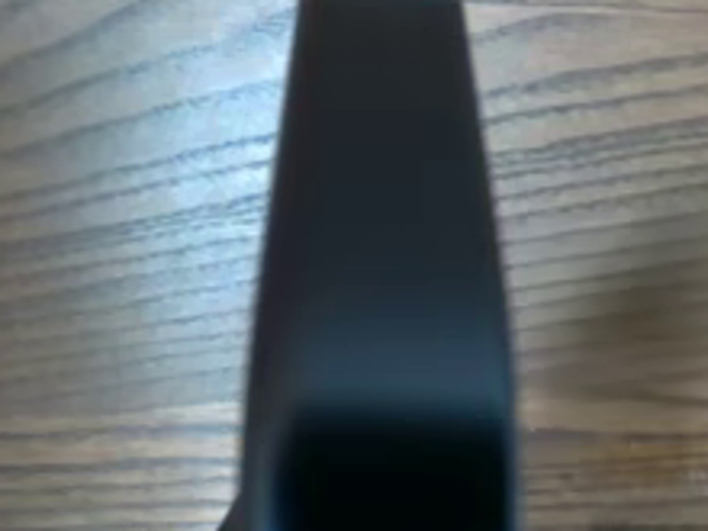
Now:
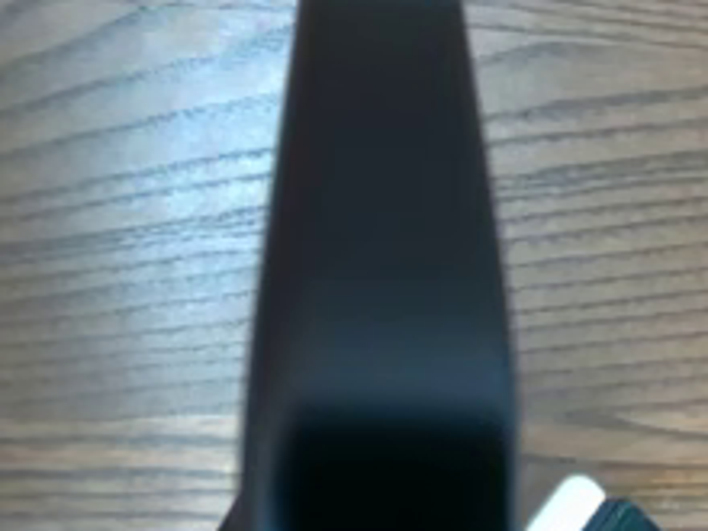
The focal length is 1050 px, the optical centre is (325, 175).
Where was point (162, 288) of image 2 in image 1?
[175, 278]
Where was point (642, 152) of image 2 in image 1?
[652, 120]
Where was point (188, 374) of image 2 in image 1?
[205, 363]
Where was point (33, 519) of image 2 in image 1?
[57, 513]
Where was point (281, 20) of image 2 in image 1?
[282, 5]
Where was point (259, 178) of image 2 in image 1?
[265, 167]
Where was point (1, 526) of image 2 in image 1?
[26, 521]
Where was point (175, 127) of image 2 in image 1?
[180, 116]
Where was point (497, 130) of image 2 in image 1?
[504, 104]
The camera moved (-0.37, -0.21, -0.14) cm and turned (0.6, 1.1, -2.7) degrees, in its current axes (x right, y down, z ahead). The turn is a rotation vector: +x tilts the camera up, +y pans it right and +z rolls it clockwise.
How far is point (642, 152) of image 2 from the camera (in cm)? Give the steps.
Same point in image 1: (652, 120)
Lens distortion: small
Corrected for the turn = (652, 120) rotated by (-0.6, -1.1, 2.7) degrees = (632, 146)
Parallax in x = 632 - 642 = -10 px
Pixels from centre = 632 - 325 = 307 px
Depth = (focal length * move right - pixels from centre * move ahead) / parallax = (1050 * (-0.37) - 307 * (-0.14)) / (-10) = (-388.5 - (-42.98)) / (-10) = -345.52 / (-10) = 34.6 cm
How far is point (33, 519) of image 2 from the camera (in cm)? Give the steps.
Same point in image 1: (57, 513)
Lens distortion: small
Corrected for the turn = (57, 513) rotated by (-0.6, -1.1, 2.7) degrees = (18, 513)
Parallax in x = 18 - 33 = -15 px
Pixels from centre = 18 - 325 = -307 px
Depth = (focal length * move right - pixels from centre * move ahead) / parallax = (1050 * (-0.37) - (-307) * (-0.14)) / (-15) = (-388.5 - 42.98) / (-15) = -431.48 / (-15) = 28.8 cm
